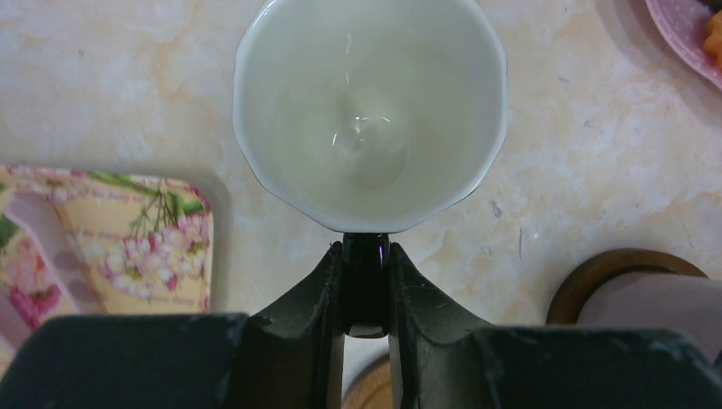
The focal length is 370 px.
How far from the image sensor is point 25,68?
215 millimetres

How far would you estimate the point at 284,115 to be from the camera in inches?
4.90

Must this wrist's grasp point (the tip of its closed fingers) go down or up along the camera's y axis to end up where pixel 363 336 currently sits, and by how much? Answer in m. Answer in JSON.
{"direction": "down", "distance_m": 0.025}

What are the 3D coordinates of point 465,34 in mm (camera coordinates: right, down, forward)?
(32, -54, 117)

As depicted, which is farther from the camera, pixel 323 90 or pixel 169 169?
pixel 169 169

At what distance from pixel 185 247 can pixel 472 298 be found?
0.569 ft

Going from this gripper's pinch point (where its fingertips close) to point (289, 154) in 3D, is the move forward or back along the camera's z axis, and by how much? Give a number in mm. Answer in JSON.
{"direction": "back", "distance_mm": 23}

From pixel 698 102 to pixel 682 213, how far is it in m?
0.07

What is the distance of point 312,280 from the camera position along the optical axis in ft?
0.34

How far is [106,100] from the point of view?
216 millimetres

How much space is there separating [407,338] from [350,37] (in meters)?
0.10

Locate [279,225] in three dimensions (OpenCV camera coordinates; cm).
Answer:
(-5.2, 1.2, 21.9)

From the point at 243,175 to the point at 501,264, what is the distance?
0.16 metres

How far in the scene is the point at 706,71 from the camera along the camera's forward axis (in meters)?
0.21

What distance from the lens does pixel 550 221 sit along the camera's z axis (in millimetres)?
225

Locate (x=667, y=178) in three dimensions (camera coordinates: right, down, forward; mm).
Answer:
(188, -16, 227)

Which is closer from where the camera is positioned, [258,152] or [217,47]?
[258,152]

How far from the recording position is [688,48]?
8.39 inches

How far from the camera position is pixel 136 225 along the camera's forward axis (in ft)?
0.70

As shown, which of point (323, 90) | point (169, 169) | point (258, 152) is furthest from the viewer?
point (169, 169)

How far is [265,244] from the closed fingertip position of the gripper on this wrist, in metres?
0.09

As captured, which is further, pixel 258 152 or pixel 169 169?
pixel 169 169

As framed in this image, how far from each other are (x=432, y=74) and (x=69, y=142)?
0.22 meters

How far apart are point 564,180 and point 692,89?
3.96 inches

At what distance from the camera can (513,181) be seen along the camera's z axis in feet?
0.73

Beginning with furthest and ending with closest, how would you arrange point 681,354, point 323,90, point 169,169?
point 169,169
point 323,90
point 681,354

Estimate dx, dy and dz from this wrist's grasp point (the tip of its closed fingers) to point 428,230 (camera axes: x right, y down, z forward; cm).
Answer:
(3.7, -0.4, 7.3)
